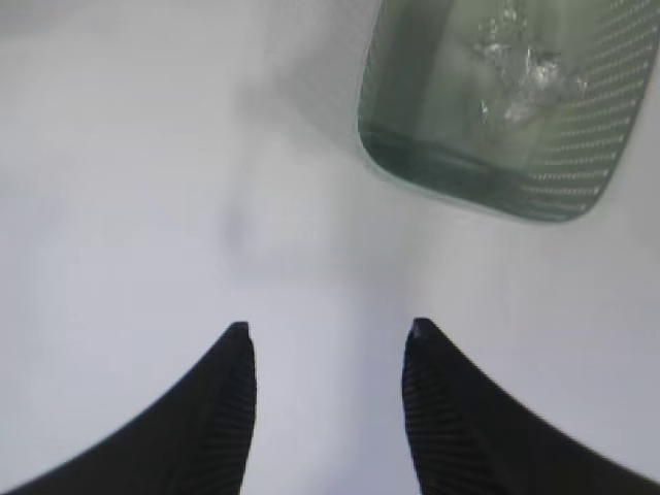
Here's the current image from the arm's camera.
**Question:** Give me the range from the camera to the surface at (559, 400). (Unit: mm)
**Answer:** About 369 mm from the camera.

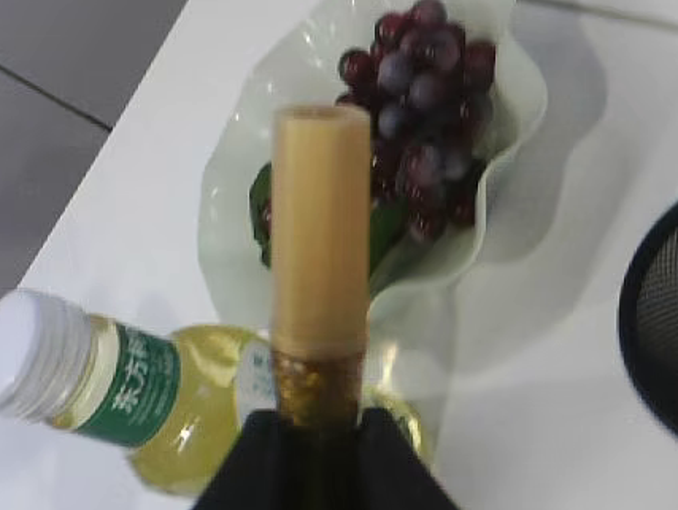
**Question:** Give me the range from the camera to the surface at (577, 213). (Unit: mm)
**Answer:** About 370 mm from the camera.

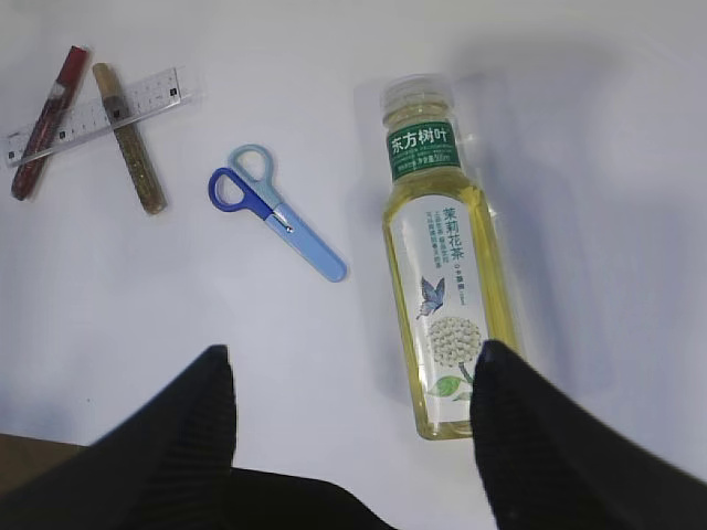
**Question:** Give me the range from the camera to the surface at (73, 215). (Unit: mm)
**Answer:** About 430 mm from the camera.

